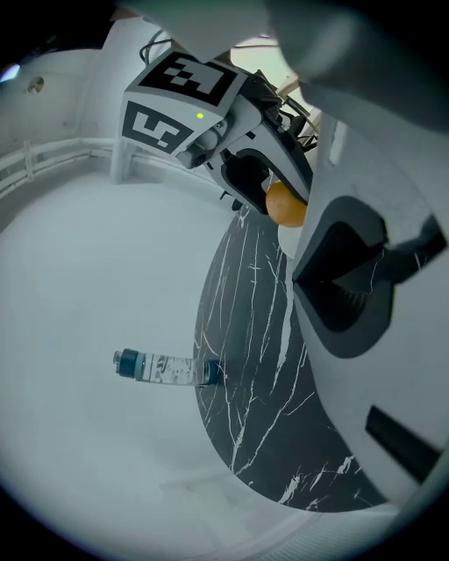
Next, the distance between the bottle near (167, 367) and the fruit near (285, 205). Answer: about 39.8 centimeters
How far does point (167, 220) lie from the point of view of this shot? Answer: about 115.4 centimeters
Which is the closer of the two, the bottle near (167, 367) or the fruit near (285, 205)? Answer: the fruit
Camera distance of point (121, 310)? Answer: about 57.6 centimeters
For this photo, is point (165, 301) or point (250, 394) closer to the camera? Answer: point (250, 394)
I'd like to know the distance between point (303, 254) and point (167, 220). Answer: about 136.0 centimeters
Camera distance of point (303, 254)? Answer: about 8.1 centimeters
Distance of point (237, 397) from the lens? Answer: about 21.3 centimeters
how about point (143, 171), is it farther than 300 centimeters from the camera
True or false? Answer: false
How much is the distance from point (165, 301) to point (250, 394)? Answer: about 66.4 centimeters
